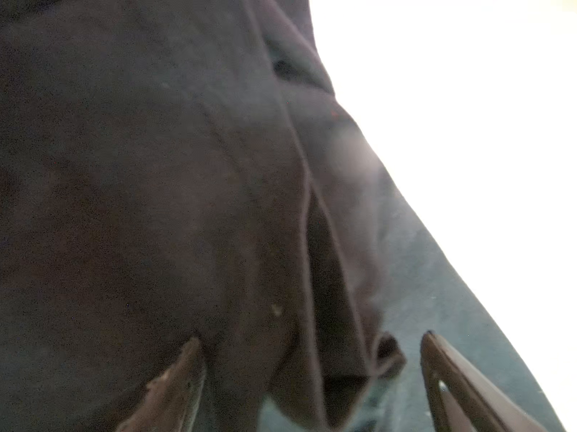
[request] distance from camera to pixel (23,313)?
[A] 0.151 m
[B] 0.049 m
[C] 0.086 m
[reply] C
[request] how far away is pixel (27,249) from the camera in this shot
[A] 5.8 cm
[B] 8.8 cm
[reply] B
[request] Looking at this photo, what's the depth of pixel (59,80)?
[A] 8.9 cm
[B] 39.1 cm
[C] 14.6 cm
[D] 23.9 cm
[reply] A
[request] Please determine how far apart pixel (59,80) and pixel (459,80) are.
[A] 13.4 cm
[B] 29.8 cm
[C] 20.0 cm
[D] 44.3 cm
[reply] C
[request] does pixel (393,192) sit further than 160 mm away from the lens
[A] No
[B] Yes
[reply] A
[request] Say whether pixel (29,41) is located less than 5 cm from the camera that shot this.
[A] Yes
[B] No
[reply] B
